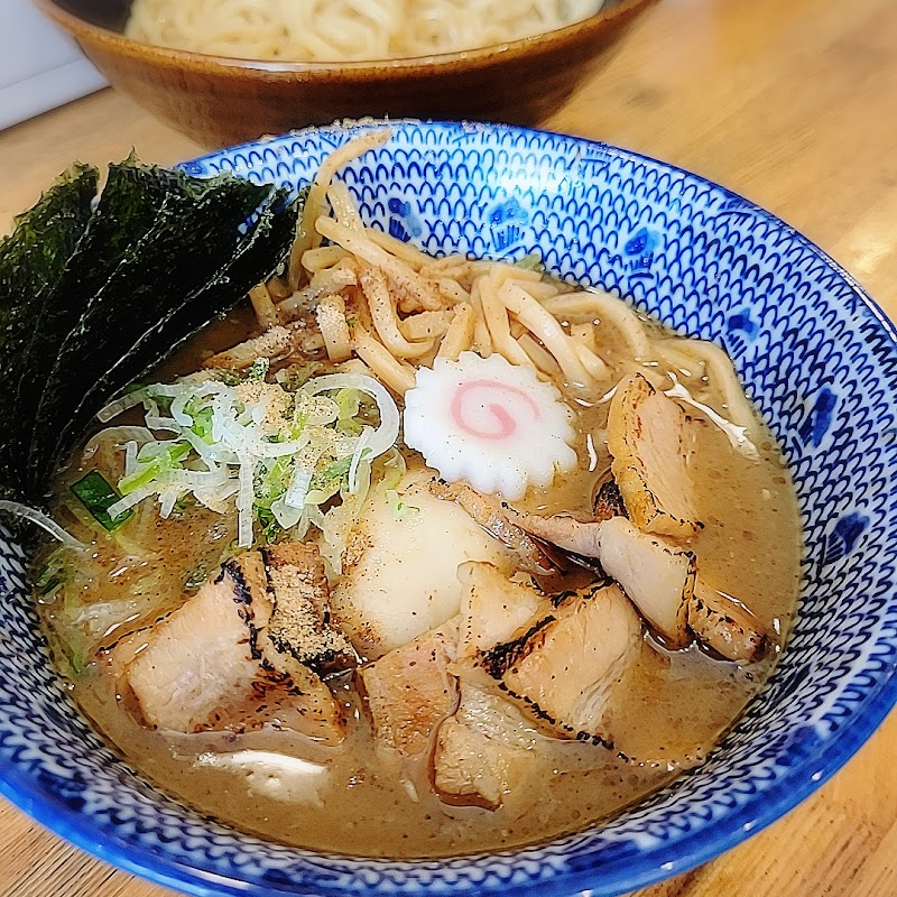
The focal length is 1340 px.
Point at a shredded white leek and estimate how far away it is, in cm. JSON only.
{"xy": [253, 447], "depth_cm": 28.7}
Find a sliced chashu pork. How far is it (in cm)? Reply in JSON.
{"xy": [228, 664], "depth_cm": 24.6}
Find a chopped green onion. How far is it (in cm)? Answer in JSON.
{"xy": [99, 499], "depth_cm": 28.3}
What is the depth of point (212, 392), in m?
0.297
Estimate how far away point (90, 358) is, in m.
0.286
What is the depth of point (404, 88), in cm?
33.8
